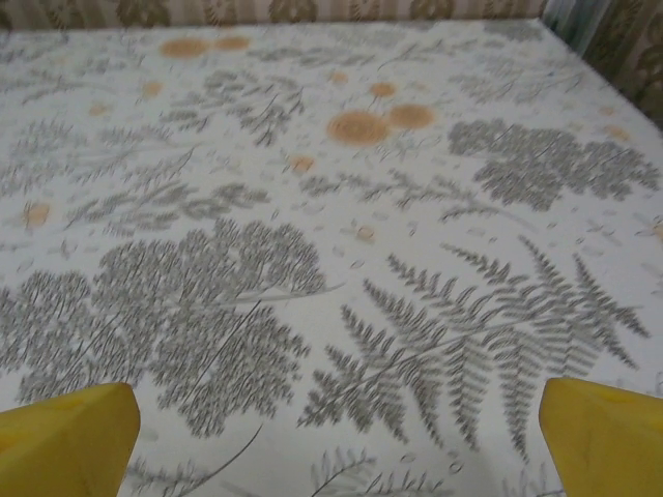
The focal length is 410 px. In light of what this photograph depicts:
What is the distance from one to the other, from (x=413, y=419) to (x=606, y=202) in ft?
0.584

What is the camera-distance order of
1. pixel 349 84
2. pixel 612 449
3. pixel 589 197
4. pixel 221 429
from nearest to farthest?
pixel 612 449 < pixel 221 429 < pixel 589 197 < pixel 349 84

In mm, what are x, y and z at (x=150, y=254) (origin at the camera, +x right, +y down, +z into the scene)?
(-91, 3, 199)

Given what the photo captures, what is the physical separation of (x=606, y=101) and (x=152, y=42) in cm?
37.3

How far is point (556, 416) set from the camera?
89mm

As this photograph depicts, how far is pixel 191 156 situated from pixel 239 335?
129 millimetres

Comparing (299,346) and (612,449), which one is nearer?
(612,449)

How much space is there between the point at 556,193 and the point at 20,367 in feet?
0.920

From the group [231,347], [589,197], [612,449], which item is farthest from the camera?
[589,197]

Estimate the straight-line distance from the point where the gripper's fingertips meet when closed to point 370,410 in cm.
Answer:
6.8

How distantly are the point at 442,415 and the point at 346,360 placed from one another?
4.3cm

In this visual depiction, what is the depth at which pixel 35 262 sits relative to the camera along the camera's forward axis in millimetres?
194

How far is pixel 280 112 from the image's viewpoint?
28.2 cm

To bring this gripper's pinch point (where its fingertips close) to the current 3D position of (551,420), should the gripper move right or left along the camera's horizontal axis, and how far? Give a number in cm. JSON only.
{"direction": "right", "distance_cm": 4.8}

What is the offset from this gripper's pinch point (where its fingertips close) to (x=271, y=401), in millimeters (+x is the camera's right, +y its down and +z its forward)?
(-25, 23, 62)

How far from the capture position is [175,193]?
227mm

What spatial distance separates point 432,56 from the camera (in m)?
0.345

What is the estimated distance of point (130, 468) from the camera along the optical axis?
139 millimetres

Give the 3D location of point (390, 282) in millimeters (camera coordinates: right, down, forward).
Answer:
(26, 16, 193)

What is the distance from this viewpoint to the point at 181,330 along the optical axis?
0.568ft

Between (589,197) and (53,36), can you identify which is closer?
(589,197)

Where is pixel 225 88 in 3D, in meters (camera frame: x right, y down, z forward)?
(-0.081, -0.119, 0.300)

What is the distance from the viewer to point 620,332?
0.588 ft

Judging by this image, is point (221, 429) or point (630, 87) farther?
point (630, 87)

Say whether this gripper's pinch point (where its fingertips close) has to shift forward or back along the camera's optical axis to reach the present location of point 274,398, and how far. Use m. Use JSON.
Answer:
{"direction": "forward", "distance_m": 0.063}

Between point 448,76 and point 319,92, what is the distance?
107 mm

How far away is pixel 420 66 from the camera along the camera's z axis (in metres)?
0.332
